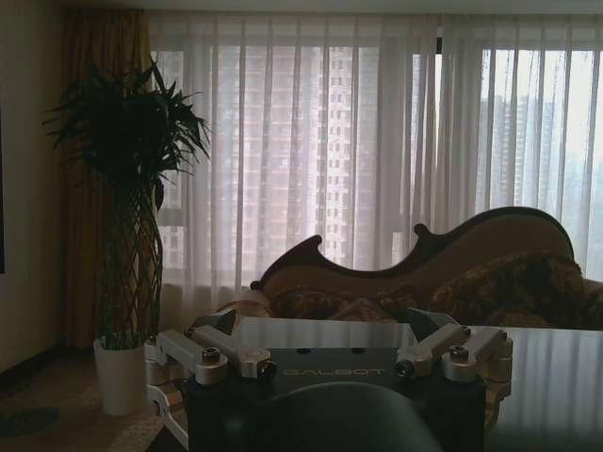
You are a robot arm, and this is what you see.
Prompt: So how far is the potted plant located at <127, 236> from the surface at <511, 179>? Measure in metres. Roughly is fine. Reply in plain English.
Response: From the potted plant located at <127, 236> to the surface at <511, 179> it is 2.4 m.

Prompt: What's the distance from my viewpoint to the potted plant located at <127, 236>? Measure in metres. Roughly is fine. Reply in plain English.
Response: The distance between the lens and the potted plant located at <127, 236> is 1.9 m.

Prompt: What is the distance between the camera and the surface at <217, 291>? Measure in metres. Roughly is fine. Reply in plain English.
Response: Relative to the camera, the surface at <217, 291> sits at a depth of 2.6 m.

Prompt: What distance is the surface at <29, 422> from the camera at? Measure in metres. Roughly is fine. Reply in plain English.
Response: Relative to the camera, the surface at <29, 422> sits at a depth of 1.7 m.

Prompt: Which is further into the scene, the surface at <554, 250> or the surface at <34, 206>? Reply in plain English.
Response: Between the surface at <554, 250> and the surface at <34, 206>, the greater distance from the camera belongs to the surface at <34, 206>.

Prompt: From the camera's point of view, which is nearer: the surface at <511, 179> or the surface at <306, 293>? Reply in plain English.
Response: Checking the surface at <511, 179> against the surface at <306, 293>, the one with less depth is the surface at <306, 293>.

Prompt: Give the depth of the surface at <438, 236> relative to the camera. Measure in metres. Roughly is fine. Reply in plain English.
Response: In camera coordinates, the surface at <438, 236> has a depth of 1.9 m.

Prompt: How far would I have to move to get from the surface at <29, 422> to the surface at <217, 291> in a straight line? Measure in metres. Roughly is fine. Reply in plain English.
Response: The direct distance between the surface at <29, 422> and the surface at <217, 291> works out to 1.2 m.

